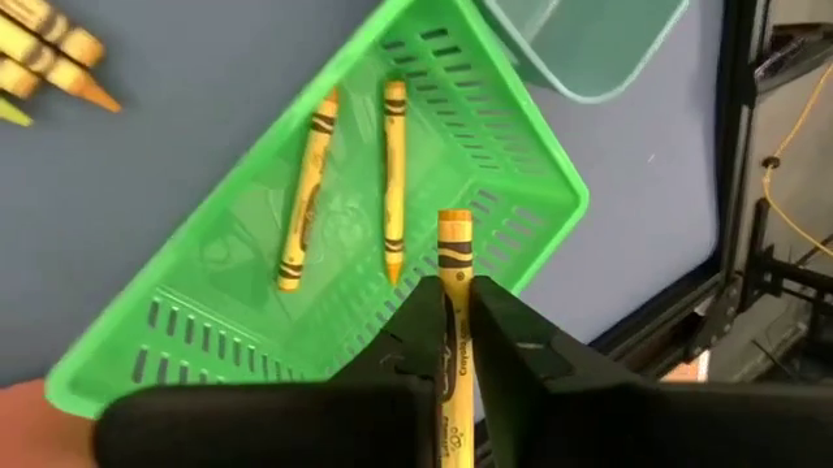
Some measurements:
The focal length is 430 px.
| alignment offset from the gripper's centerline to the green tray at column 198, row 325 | left: 9 cm, down: 3 cm |
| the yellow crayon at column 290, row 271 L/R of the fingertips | left |
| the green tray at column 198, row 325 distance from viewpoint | 16 cm |
